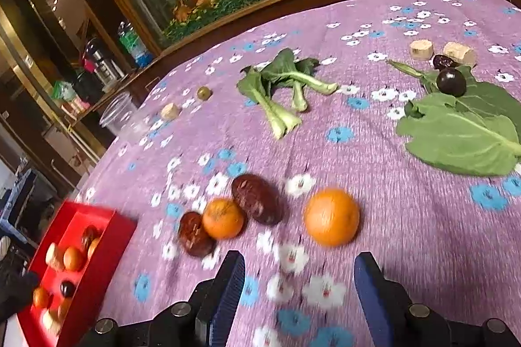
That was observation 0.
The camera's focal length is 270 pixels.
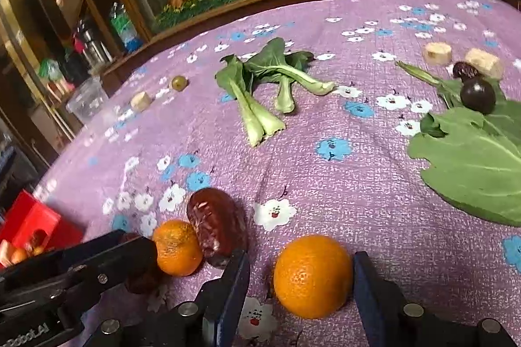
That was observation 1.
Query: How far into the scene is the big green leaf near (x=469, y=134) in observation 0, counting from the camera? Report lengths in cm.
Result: It's about 17.1 cm away.
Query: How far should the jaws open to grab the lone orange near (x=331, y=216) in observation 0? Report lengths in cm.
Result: 3.6 cm or so.
